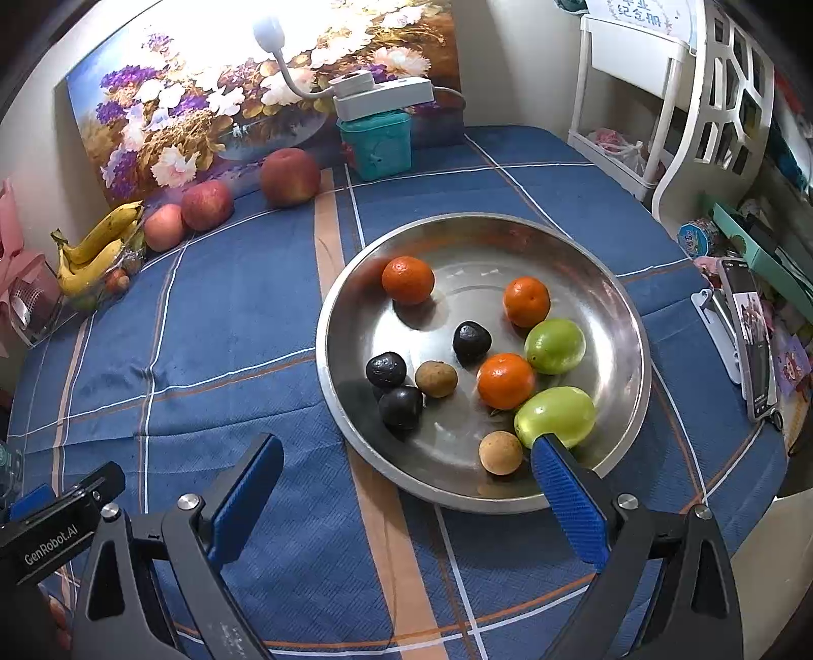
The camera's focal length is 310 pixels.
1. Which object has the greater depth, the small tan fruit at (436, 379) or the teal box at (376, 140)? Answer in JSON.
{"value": "teal box"}
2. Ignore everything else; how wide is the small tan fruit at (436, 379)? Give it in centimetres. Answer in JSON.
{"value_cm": 2.7}
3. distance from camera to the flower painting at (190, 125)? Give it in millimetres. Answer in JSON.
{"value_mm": 272}
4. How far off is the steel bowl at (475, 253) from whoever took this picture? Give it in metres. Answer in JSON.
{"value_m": 0.261}
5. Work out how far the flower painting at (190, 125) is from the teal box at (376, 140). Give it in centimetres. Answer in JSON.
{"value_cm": 27.9}
